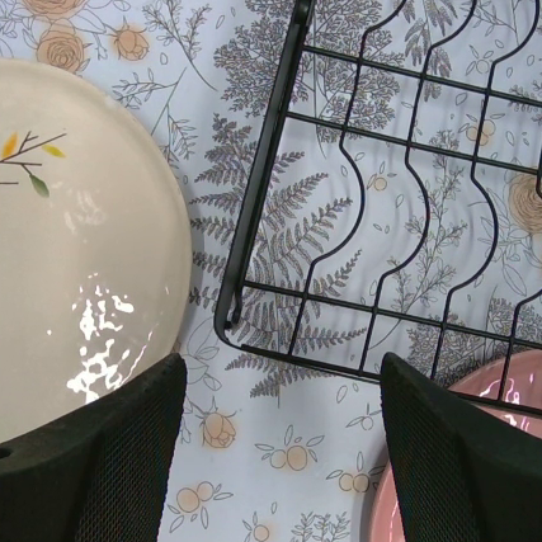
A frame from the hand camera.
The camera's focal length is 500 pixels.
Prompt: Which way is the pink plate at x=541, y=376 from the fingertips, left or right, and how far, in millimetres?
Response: right: 136 mm

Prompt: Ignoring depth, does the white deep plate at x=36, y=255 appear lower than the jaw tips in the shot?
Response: no

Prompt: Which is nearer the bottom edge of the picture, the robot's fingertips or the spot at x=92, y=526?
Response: the spot at x=92, y=526

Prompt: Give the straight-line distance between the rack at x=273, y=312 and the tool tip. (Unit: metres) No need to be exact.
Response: ~0.12 m

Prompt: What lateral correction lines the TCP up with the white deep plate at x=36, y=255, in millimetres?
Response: left: 130 mm

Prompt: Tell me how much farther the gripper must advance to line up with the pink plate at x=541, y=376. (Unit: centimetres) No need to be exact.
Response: ~6 cm

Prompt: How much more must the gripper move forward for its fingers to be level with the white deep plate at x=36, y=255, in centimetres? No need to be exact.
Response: ~10 cm

